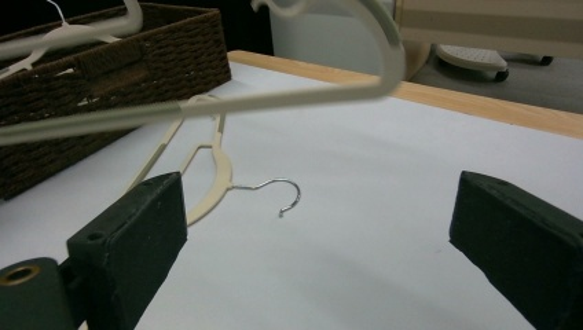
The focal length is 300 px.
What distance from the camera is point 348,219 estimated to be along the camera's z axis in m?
0.28

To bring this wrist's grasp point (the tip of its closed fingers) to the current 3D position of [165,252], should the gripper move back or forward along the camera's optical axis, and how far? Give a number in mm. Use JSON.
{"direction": "back", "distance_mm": 33}

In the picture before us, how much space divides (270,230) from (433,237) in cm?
14.4

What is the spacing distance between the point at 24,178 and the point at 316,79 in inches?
17.80

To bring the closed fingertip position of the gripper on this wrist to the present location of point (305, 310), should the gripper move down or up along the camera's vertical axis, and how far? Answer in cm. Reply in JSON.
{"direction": "down", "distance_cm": 10.1}

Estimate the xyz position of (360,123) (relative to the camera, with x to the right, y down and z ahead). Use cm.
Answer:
(9.3, -5.5, 39.7)

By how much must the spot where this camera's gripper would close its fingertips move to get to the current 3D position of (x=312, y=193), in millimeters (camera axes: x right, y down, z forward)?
(14, 23, 198)

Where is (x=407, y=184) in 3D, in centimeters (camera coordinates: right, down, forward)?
(11.9, 2.1, 30.4)

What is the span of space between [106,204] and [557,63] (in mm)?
2306

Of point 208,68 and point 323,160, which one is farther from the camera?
point 208,68

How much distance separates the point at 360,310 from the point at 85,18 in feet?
2.21

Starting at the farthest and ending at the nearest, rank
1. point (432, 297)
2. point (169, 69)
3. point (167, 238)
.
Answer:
point (169, 69) → point (432, 297) → point (167, 238)

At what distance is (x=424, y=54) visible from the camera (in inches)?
71.55

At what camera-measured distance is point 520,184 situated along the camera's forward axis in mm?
286

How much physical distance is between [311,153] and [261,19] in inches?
56.00

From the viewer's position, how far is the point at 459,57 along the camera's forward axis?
167.1 cm

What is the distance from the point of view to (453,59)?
5.586ft

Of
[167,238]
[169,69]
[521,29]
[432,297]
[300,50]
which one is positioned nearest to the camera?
[167,238]

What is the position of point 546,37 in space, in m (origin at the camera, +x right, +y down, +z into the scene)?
(0.943, -0.468, 1.095)

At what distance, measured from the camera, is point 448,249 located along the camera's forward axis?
244 mm

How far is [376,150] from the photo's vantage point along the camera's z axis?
351mm

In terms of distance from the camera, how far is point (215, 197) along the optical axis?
315 millimetres

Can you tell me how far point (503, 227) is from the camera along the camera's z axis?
7.6 centimetres

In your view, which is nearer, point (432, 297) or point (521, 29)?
point (432, 297)

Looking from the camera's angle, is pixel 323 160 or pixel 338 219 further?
pixel 323 160

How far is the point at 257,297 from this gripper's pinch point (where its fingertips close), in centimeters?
15.8

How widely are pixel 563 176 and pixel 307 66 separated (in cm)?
44.0
